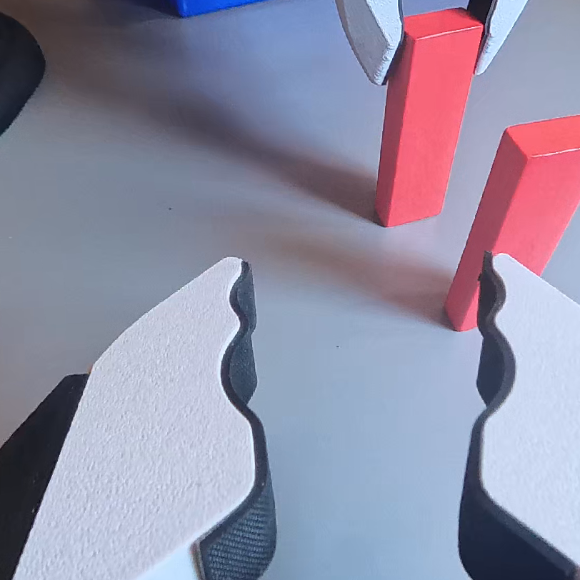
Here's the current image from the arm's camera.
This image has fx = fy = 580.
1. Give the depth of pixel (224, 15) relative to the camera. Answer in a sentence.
In camera coordinates, pixel (224, 15) has a depth of 37.1 centimetres.
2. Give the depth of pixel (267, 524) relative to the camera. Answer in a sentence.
In camera coordinates, pixel (267, 524) has a depth of 7.9 centimetres.
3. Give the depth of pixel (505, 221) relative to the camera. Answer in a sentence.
In camera coordinates, pixel (505, 221) has a depth of 17.4 centimetres.
